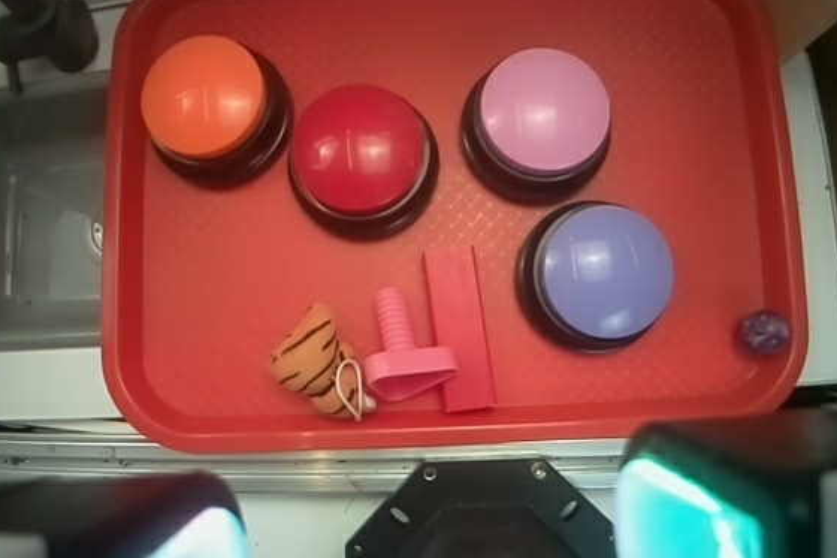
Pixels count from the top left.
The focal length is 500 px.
Pushing the red tray seen at (730, 139) from its left side in the image, would it travel toward the middle or the edge of the photo? Answer in JSON.
Answer:
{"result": "the edge"}
To crop the pink button seen at (540, 114) out of the photo while keeping the orange striped tiger plush, which edge should you trim from: bottom or top? Answer in JSON.
Answer:
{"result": "top"}
An arrow drawn on the photo from the red rectangular block seen at (462, 329) to the orange striped tiger plush points which way horizontally, left or right? Answer in JSON.
Answer:
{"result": "left"}
Between saying the red tray seen at (730, 139) is on the photo's right and saying it is on the photo's left, which is accurate, the second or the first? Answer in JSON.
Answer:
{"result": "the first"}
